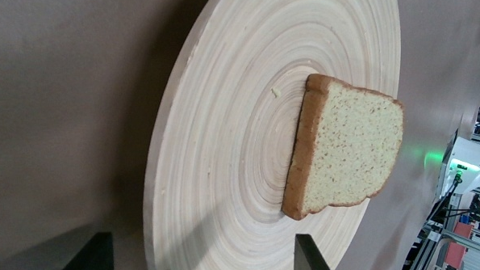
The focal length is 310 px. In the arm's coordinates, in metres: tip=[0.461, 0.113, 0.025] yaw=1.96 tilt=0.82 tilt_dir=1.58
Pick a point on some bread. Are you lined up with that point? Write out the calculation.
Bread: at (349, 130)
Spot straight below the gripper: (197, 235)
Error right in the picture ≈ 0.163 m
Error up in the picture ≈ 0.013 m
Picture right, in the arm's axes = (cos(yaw), sin(yaw)) = (cos(1.96), sin(1.96)) = (-0.379, 0.925)
Picture up, in the arm's axes = (-sin(yaw), cos(yaw)) = (-0.925, -0.379)
Move = error right * picture right + error up * picture up = 0.163 * (-0.379, 0.925) + 0.013 * (-0.925, -0.379) = (-0.074, 0.146) m
New position = tip + move = (0.461, 0.113) + (-0.074, 0.146) = (0.387, 0.259) m
Distance to move = sqrt((-0.074)^2 + 0.146^2) = 0.164 m
Lined up (within 0.02 m)? 0.164 >= 0.02, so no
